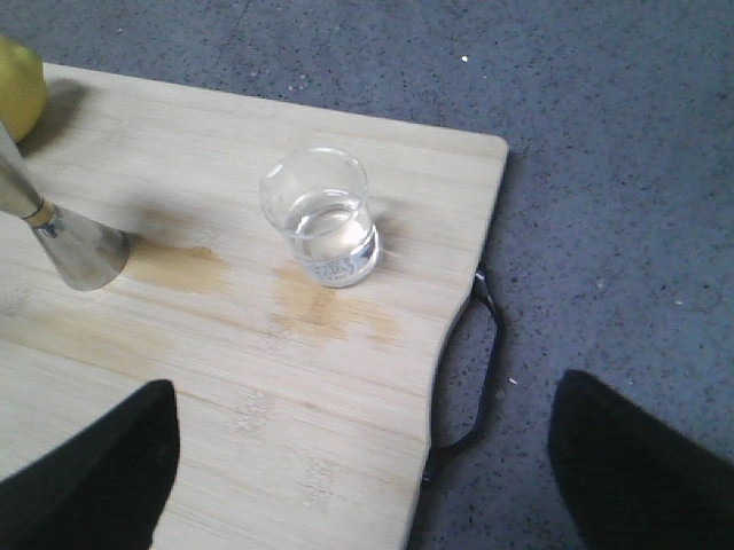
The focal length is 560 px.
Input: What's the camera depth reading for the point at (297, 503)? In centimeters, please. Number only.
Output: 25
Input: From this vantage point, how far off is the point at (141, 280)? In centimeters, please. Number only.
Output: 31
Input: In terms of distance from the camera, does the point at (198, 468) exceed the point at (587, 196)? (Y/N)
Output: N
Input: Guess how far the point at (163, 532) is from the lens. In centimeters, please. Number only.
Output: 25
